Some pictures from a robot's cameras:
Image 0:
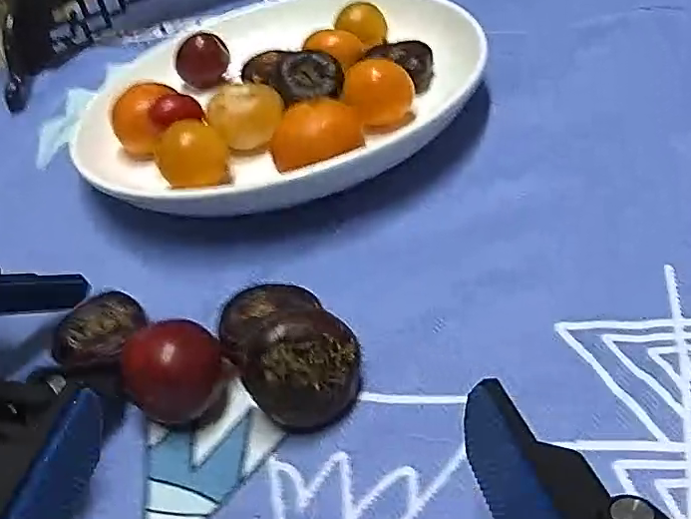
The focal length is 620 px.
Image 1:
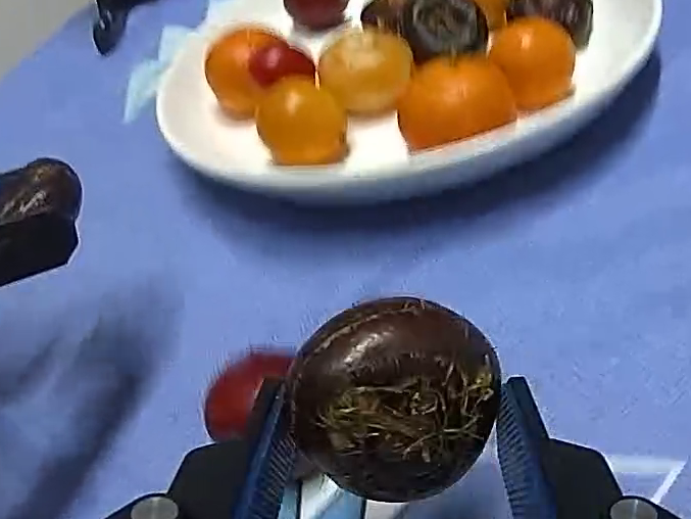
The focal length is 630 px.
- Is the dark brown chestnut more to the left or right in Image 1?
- Right
